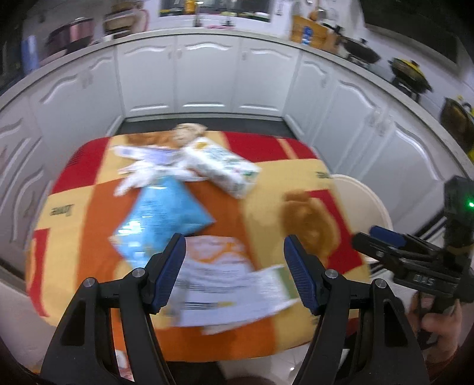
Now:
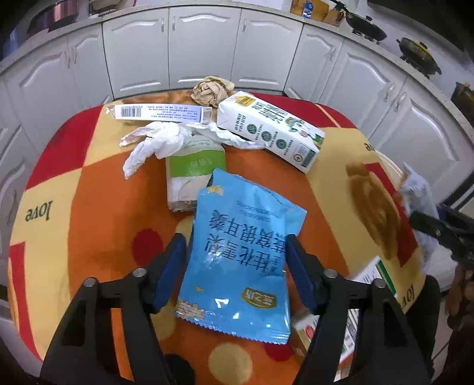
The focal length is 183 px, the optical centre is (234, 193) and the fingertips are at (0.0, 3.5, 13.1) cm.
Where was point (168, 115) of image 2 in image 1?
[150, 157]
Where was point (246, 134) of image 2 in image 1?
[199, 170]
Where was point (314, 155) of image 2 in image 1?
[244, 186]
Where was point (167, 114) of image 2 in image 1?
[147, 158]
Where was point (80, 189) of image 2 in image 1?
[92, 199]
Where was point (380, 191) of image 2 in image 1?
[319, 215]
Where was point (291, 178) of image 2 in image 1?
[225, 203]
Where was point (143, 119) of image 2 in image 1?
[134, 157]
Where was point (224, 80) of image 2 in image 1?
[196, 125]
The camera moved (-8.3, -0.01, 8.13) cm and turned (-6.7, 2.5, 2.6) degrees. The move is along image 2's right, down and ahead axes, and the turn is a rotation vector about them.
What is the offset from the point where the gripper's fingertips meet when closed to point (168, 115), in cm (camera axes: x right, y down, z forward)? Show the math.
Match in image 1: (150, 157)
Lens distortion: too large to triangulate
Depth ≈ 16.1 cm
Right of the camera ≈ -6.5 cm
Down from the camera ≈ -7.8 cm
From the fingertips = (right, down, depth) - fingertips = (-6.5, -7.8, 16.1) - (0.0, 3.5, 13.1) = (-6.5, -11.3, 3.0) cm
Between the fingers? no
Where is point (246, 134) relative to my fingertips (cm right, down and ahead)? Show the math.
Match in image 1: (199, 170)
Lens distortion: small
Without the rotation = (199, 170) rotated by (6.7, -2.5, -2.6) degrees = (188, 149)
Parallax in x = 188 - 246 = -58 px
Pixels from centre = 188 - 234 = -46 px
Depth = (focal length × move right - pixels from centre × move ahead) / parallax = (183 × (-8.3) - (-46) × 8.13) / (-58) = (-1518.9 - (-373.98)) / (-58) = -1144.92 / (-58) = 19.7 cm
Right of the camera ≈ 1.4 cm
Down from the camera ≈ -6.7 cm
From the fingertips = (right, down, depth) - fingertips = (1.4, -6.7, 19.7) - (0.0, 3.5, 13.1) = (1.4, -10.2, 6.6) cm
Between the fingers? no
